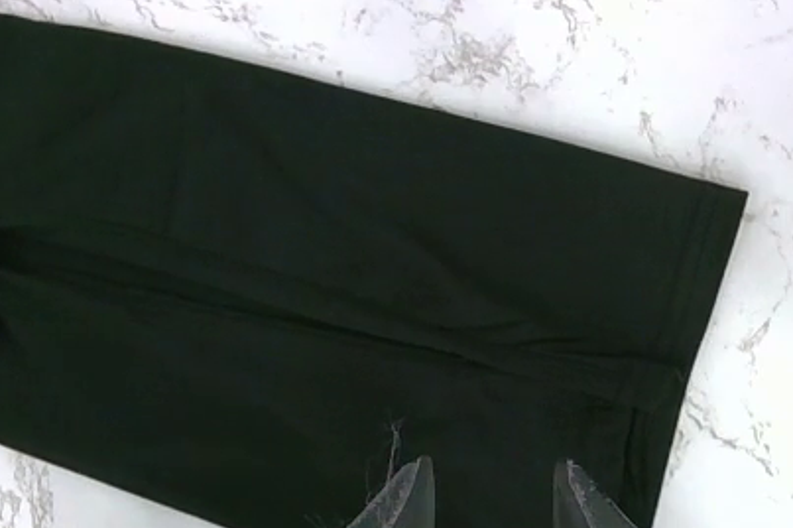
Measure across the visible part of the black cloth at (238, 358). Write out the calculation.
Physical span ≈ 22.2 cm
Edge pixels: (196, 514), (314, 82)
Span in pixels = √((314 - 196)² + (514 - 82)²) = 448 px
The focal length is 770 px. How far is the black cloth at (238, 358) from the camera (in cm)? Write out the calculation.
Depth = focal length · physical span / span in pixels = 770 · 22.2 / 448 = 38.2 cm
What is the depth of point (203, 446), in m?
0.387
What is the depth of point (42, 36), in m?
0.401
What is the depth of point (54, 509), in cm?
42.0
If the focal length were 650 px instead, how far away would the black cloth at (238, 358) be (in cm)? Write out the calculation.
Depth = focal length · physical span / span in pixels = 650 · 22.2 / 448 = 32.2 cm
